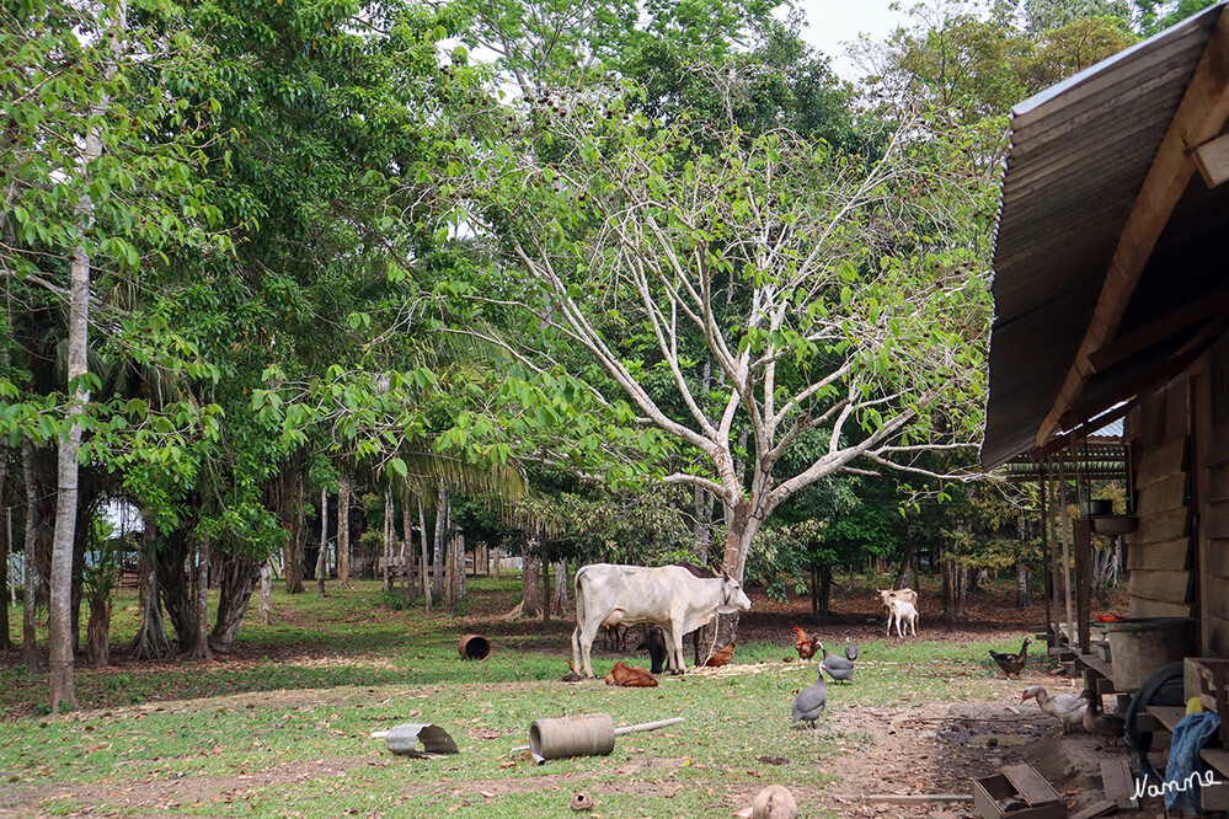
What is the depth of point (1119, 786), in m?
6.27
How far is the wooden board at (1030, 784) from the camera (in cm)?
621.5
